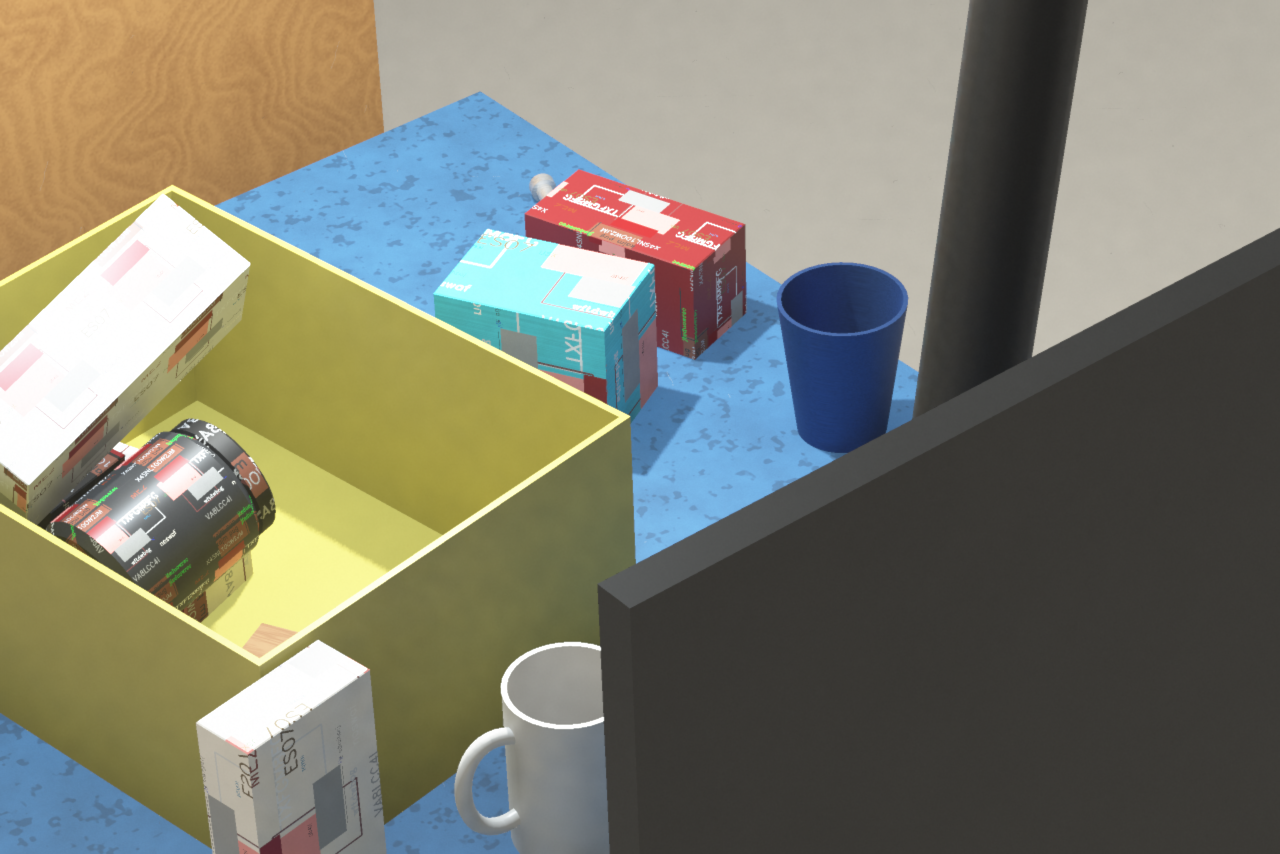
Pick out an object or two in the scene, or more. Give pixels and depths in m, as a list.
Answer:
- box [661, 239]: 2.555 m

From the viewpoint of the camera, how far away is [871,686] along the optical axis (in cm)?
157.0

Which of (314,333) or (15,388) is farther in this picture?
(314,333)

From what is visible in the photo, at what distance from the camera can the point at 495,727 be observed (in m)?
2.245

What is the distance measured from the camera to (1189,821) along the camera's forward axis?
70.24 inches

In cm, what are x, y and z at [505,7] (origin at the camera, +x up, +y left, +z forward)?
(54.1, 17.3, 487.6)

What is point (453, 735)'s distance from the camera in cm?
221.5

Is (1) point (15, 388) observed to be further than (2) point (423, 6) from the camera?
No

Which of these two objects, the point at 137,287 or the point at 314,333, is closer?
the point at 137,287

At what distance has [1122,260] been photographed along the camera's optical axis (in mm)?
4360

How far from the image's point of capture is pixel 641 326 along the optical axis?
97.98 inches

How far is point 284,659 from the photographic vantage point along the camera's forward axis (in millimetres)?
2065

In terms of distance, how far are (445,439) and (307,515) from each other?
12.8 centimetres

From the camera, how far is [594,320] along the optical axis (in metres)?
2.435

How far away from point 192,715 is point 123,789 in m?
0.123

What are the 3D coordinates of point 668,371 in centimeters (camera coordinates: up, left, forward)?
(3.8, -1.9, 255.8)

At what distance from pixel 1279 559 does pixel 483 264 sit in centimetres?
87.4

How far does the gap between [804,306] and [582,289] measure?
146mm
